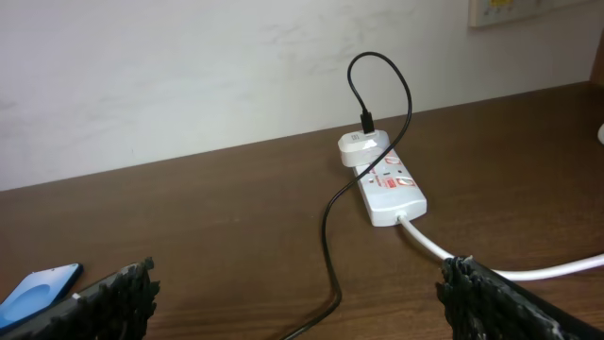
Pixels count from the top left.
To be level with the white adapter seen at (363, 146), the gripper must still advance 31.6 centimeters.
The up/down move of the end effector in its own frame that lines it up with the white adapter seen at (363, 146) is 7.2 centimeters down.
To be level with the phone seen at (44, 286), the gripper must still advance 19.6 centimeters.
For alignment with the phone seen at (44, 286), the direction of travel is left.
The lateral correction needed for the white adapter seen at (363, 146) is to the right.
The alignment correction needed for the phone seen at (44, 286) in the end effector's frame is 30.3 centimeters left and 20.5 centimeters down.
